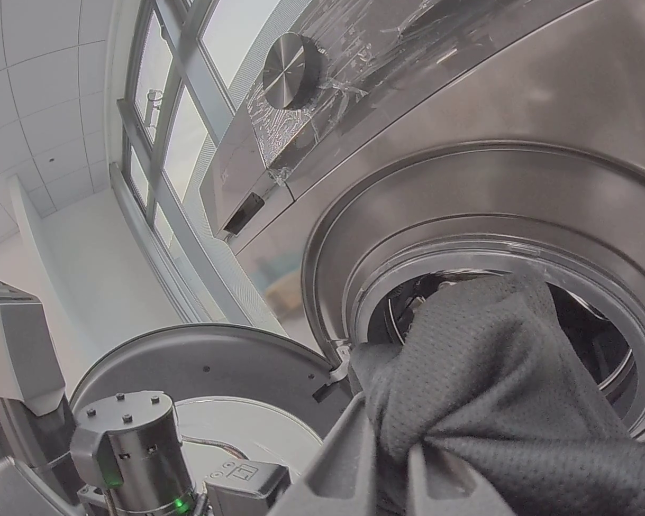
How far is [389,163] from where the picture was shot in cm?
18.0

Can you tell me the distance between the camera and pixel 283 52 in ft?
0.591

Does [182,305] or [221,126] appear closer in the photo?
[221,126]

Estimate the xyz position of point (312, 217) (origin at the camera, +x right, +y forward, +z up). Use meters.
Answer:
(-0.009, 0.260, 0.038)

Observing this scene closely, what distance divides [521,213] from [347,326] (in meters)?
0.238

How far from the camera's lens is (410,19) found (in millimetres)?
115

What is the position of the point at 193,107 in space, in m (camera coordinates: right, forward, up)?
(-0.854, 1.579, 0.928)

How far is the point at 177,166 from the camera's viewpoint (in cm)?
213.5

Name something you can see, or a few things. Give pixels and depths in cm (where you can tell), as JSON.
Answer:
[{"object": "round door", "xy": [194, 361], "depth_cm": 30.5}, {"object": "black mesh garment", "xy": [533, 414]}, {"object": "washing machine", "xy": [554, 118], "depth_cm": 9.8}]

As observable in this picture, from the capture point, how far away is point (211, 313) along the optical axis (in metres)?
3.226

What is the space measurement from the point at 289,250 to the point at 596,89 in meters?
0.299

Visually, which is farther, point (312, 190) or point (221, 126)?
point (221, 126)

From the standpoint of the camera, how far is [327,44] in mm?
161

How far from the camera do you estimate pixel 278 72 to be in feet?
0.621

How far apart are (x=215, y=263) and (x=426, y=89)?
255.2cm

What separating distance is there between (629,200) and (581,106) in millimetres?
60

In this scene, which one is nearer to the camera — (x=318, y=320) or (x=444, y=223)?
(x=444, y=223)

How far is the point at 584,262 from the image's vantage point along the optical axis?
0.401 feet
